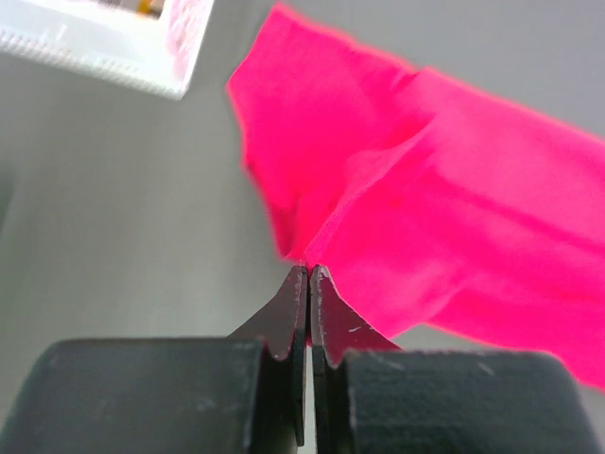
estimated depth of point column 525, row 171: 36.6 centimetres.
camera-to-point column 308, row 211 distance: 32.0 centimetres.
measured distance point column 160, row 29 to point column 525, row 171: 34.8 centimetres.
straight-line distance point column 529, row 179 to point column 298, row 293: 34.8 centimetres.
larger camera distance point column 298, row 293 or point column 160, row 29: Point column 160, row 29.
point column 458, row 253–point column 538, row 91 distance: 20.2 centimetres.
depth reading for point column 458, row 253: 34.1 centimetres.
